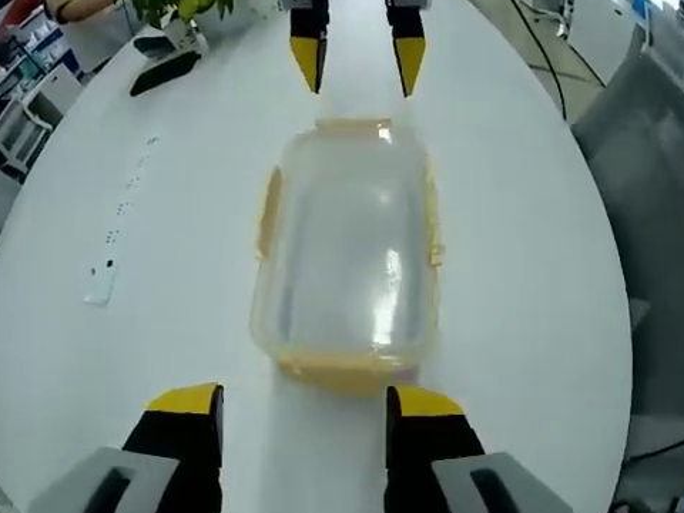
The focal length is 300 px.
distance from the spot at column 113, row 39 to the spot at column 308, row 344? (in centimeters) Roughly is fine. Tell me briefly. Roughly 150 centimetres.
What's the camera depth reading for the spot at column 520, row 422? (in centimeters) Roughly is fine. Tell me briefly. About 18 centimetres.
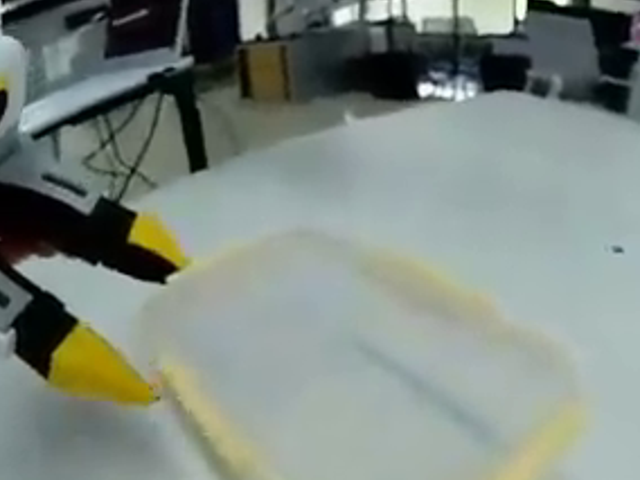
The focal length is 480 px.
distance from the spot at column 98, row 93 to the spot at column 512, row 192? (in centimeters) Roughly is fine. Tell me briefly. Roughly 52 centimetres.
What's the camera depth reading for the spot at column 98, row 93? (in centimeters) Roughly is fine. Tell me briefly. About 57 centimetres.
